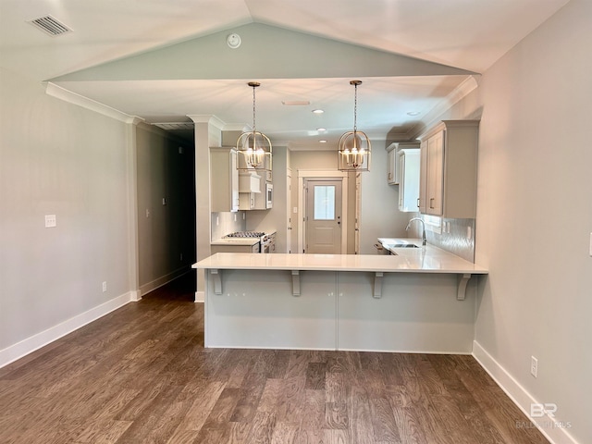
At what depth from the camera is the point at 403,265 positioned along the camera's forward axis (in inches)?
123

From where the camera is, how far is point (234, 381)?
277cm

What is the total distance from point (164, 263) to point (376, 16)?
5.00 meters

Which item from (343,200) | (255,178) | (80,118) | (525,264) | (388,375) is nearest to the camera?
(525,264)

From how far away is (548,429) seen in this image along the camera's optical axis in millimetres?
2096

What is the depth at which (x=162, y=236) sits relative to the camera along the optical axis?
19.5 feet

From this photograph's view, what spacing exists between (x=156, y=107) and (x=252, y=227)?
3129 millimetres

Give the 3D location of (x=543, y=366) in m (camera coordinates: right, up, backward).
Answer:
(1.51, -0.89, -2.17)

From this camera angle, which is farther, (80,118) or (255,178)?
(255,178)

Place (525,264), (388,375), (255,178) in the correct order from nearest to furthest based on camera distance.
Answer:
(525,264) < (388,375) < (255,178)

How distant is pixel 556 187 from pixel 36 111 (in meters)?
4.26

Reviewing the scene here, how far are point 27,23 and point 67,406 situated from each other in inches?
107

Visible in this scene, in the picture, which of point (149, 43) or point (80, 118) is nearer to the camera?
point (149, 43)

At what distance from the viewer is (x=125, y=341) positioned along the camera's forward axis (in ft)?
11.7

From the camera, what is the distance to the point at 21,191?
3.19 metres

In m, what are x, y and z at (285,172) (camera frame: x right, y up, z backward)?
(-0.21, 0.97, -6.92)

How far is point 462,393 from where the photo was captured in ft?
8.47

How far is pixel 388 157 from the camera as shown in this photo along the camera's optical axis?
20.5ft

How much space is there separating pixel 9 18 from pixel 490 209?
3.82 metres

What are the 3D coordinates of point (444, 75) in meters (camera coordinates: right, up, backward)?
(1.30, 1.28, -3.09)

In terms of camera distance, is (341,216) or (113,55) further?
(341,216)

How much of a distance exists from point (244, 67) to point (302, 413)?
2.84 metres

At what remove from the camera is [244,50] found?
3.19m
